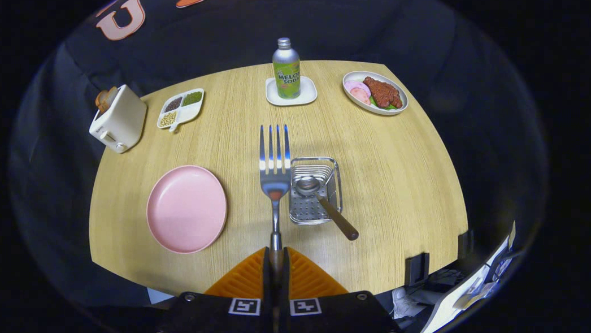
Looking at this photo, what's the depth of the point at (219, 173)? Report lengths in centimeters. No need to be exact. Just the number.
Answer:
37
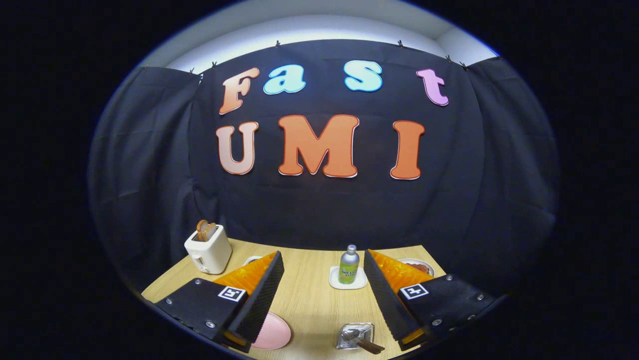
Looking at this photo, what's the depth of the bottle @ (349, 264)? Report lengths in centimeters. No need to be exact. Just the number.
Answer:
44
